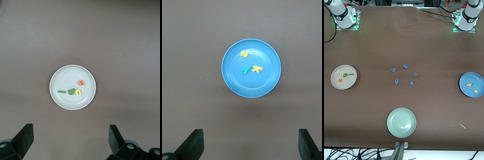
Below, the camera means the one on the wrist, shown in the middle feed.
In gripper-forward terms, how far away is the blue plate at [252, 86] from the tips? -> 39.4 cm
